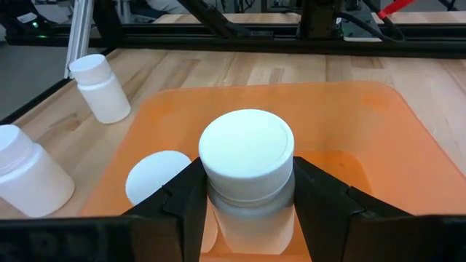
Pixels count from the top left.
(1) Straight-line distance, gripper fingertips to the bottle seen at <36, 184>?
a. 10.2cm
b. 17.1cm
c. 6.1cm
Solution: b.
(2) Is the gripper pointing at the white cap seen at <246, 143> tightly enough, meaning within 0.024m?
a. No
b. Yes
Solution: b.
